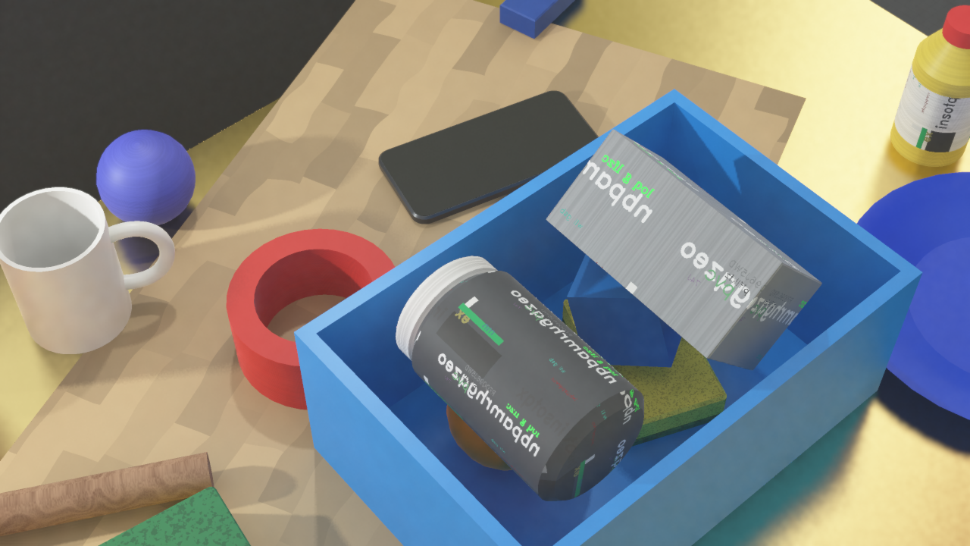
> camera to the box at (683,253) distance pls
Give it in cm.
77 centimeters
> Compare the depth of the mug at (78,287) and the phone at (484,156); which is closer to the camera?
the mug
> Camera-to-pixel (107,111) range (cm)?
139 centimeters
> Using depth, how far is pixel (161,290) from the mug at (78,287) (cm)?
9 centimeters
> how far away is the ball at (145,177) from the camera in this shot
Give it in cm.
94 centimeters
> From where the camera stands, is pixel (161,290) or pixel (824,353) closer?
pixel (824,353)
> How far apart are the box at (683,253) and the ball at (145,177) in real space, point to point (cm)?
38 centimeters
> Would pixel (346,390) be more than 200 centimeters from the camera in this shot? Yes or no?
no
